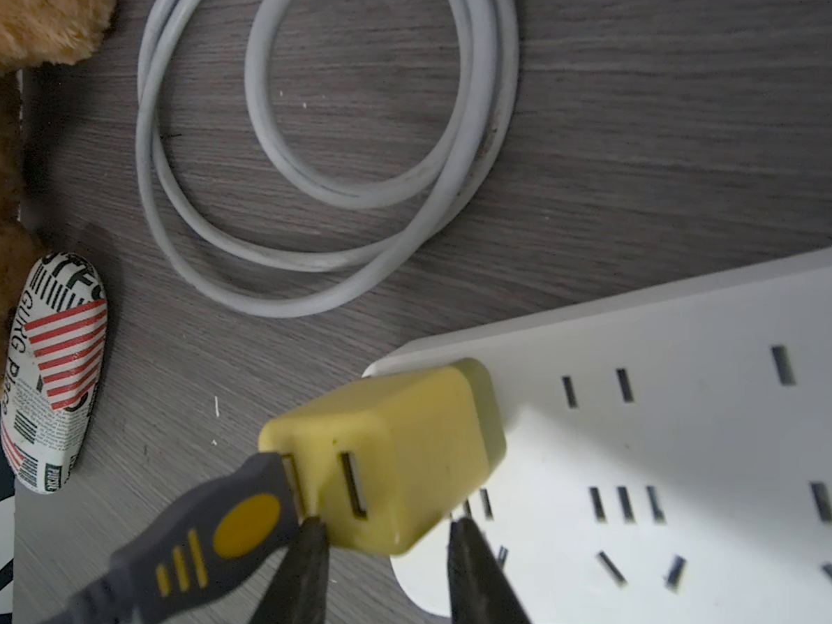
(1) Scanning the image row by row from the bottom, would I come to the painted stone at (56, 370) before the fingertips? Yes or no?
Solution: No.
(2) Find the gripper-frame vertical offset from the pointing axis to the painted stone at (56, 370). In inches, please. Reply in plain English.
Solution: The up/down offset of the painted stone at (56, 370) from the tool axis, in the gripper frame, is 3.1 in down.
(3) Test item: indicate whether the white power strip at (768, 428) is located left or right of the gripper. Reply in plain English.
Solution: In the photo, the white power strip at (768, 428) is found to the right of the gripper.
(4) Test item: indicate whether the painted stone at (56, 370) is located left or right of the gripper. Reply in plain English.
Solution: In the photo, the painted stone at (56, 370) is found to the left of the gripper.
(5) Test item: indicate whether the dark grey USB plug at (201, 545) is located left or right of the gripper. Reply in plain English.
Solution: In the photo, the dark grey USB plug at (201, 545) is found to the left of the gripper.
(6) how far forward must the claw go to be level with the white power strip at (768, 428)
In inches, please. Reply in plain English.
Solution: The axial distance from the jaws to the white power strip at (768, 428) is 0.3 in.
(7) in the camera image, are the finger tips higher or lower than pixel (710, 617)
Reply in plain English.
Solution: The finger tips are higher in the camera image.
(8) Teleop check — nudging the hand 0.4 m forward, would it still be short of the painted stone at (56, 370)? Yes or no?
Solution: No.
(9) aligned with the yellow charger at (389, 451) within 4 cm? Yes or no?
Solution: Yes.
